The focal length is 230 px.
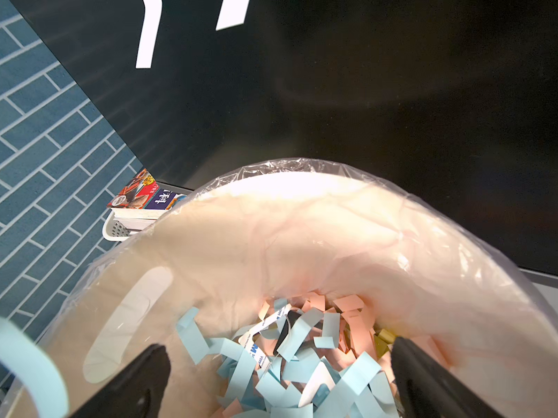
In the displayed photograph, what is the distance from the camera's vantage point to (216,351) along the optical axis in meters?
0.270

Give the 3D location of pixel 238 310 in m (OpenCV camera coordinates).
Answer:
(-0.050, 0.114, 0.278)

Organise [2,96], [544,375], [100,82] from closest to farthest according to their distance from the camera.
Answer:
1. [544,375]
2. [100,82]
3. [2,96]

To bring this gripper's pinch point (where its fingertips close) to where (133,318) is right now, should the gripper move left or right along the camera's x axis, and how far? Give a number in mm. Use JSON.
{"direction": "left", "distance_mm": 120}

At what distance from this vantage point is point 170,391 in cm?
21.7

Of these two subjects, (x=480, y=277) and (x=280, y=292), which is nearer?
(x=480, y=277)

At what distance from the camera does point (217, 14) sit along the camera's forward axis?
0.526 ft

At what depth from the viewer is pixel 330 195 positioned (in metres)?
0.174

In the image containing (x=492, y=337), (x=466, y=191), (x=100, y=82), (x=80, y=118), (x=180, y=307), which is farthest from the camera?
(x=80, y=118)

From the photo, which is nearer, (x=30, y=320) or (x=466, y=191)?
(x=466, y=191)

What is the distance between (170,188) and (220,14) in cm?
31.2

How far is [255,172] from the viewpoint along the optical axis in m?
0.193

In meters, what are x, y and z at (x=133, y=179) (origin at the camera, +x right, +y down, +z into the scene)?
(-0.401, -0.074, 0.635)

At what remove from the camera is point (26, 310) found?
1.716ft

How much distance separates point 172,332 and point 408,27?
0.913 feet

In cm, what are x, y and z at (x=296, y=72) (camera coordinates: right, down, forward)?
(1.2, -8.8, 16.6)

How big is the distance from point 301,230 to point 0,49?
700 millimetres

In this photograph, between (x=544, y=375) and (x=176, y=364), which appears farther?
(x=176, y=364)

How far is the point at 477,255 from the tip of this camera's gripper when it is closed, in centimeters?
9.7

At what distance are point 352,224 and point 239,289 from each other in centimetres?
15.2

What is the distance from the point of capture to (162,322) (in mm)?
211

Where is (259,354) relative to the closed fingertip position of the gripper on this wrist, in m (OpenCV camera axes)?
(-0.020, 0.102, 0.170)

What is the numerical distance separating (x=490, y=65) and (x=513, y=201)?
0.094 m

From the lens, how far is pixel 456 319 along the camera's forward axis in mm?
135

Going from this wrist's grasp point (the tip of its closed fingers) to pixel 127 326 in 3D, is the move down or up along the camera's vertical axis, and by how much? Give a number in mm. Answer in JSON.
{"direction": "down", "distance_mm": 37}

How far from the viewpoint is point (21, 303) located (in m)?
0.513

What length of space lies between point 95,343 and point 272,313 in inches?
7.04
